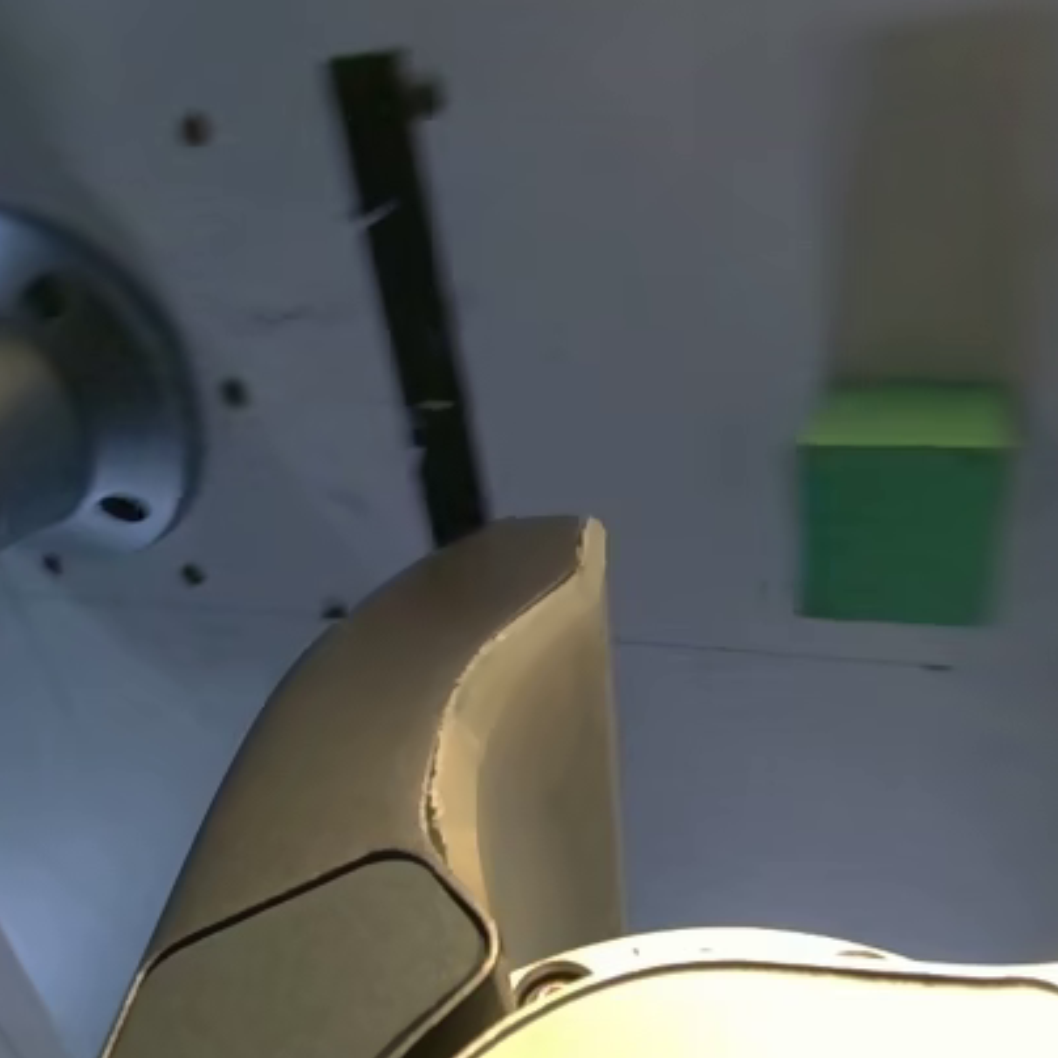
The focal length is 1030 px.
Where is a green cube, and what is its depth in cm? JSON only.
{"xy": [899, 459], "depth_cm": 19.5}
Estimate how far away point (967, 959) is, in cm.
30.9
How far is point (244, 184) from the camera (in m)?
0.252
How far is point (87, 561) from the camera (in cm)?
34.0
